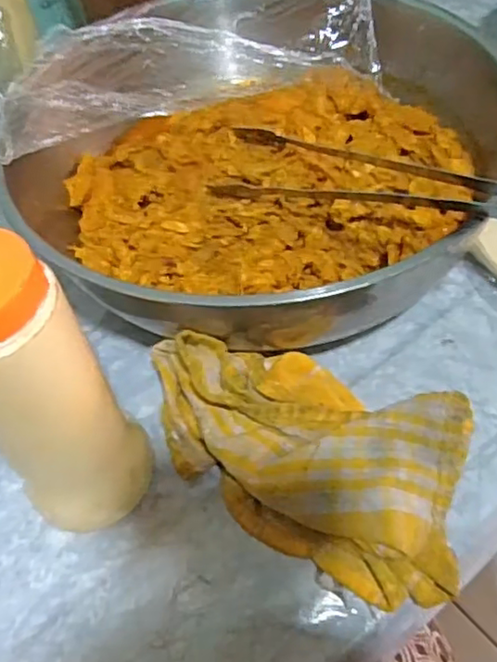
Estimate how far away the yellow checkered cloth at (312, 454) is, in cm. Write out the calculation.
Edge pixels: (152, 363), (469, 444)
Actual size: about 19.4 cm
Size in the image = sqrt((469 - 152)^2 + (444 - 363)^2) = 327 px
Focal length: about 620 px
Depth = focal length * actual size / size in the image = 620 * 19.4 / 327 = 36.8 cm
